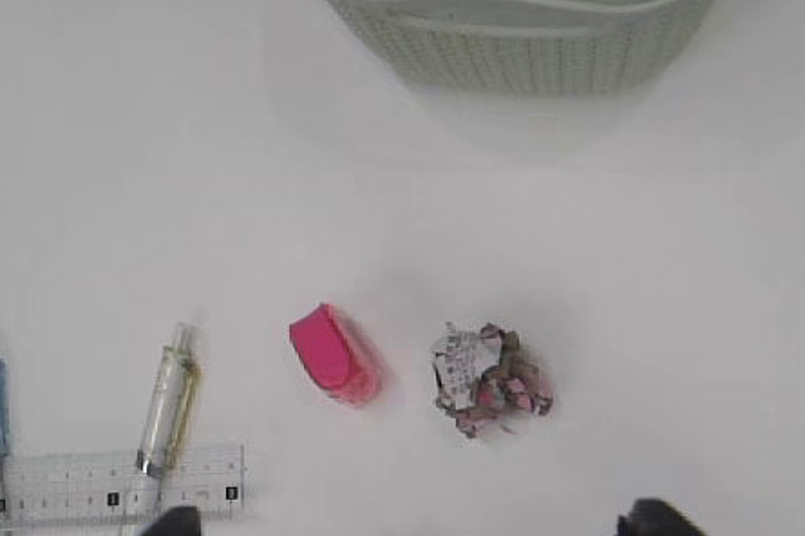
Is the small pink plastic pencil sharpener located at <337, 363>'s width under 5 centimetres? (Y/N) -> Y
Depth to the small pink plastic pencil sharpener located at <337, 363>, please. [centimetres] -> 32.3 centimetres
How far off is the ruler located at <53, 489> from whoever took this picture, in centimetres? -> 36.3 centimetres
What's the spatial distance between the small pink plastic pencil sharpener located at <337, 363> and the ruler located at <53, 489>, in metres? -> 0.136 metres
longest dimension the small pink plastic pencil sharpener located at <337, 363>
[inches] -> 1.6 inches
